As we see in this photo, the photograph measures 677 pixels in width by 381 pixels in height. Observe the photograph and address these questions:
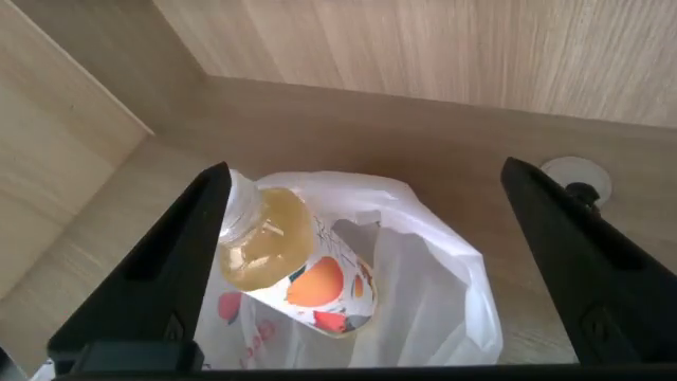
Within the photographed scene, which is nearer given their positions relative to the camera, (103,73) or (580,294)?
(580,294)

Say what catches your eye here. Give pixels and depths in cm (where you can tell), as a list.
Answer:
- bag (444, 275): 27.6 cm
- bottle (279, 249)

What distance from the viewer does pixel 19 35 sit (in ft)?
1.352

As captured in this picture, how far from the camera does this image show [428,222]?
0.791ft

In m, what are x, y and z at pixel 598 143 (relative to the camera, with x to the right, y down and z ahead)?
(0.248, -0.041, 0.322)

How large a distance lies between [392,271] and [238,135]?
11.98 inches

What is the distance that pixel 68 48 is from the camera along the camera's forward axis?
436mm

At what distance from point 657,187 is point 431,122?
0.209 m

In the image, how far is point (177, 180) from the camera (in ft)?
1.557

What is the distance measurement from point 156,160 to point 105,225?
114 mm

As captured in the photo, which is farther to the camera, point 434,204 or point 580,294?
point 434,204

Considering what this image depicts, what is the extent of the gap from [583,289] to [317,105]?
42.8 centimetres

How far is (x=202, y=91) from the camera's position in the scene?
581 mm

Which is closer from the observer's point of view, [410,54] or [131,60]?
[410,54]

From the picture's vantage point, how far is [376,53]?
1.298ft

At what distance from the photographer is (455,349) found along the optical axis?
238mm

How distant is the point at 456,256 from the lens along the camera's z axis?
0.235 metres

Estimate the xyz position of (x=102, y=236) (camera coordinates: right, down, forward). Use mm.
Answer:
(-312, 66, 457)
